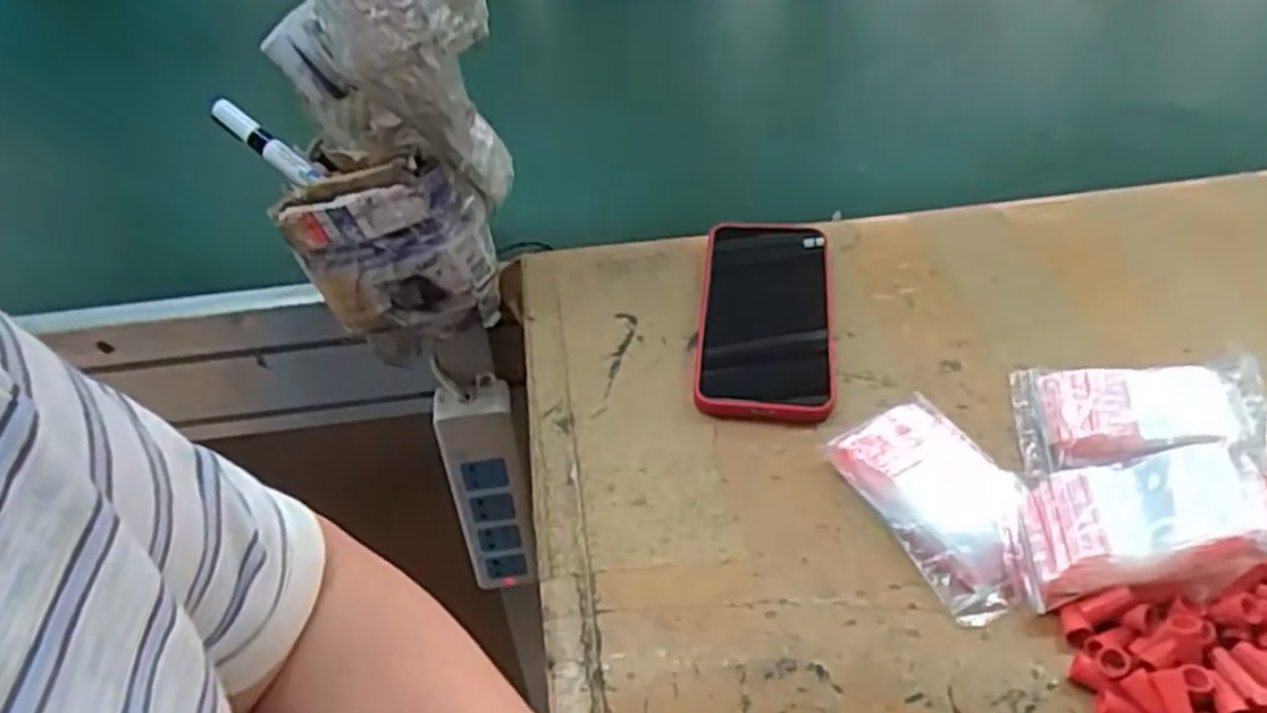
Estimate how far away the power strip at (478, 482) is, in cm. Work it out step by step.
Opposite edges: (470, 388), (509, 586)
Actual span ≈ 16.5 cm
Apparent span = √((509 - 470)² + (586 - 388)²) = 202 px
Focal length ≈ 870 px
Distance from the camera = focal length × actual span / apparent span = 870 × 16.5 / 202 = 71.1 cm
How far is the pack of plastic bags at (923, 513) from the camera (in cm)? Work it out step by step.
Opposite edges: (867, 420), (1013, 603)
Actual span ≈ 12.0 cm
Apparent span = √((1013 - 867)² + (603 - 420)²) = 234 px
Distance from the camera = focal length × actual span / apparent span = 870 × 12.0 / 234 = 44.6 cm
